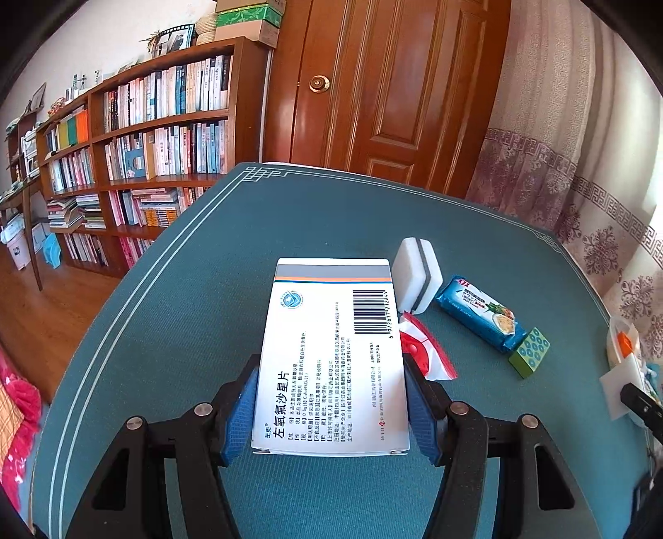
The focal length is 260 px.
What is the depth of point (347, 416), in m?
0.092
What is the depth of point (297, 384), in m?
0.099
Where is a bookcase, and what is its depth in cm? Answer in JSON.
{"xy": [243, 115], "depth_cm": 64.4}
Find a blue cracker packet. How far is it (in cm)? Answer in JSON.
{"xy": [487, 317], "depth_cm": 20.2}
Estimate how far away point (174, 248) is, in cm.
24.5
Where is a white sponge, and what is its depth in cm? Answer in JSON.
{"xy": [415, 268], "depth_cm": 19.9}
